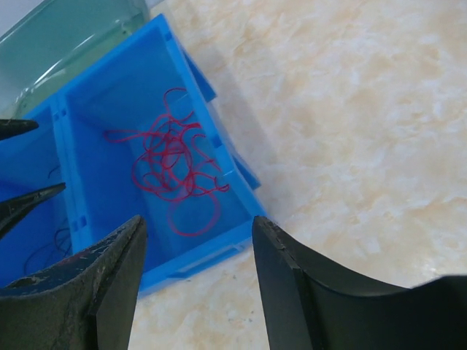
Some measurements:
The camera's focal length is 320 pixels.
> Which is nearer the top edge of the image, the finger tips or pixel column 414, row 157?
pixel column 414, row 157
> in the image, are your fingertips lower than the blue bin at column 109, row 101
yes
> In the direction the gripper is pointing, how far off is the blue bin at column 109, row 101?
9.4 inches
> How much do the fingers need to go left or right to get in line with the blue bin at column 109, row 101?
left 4.6 inches
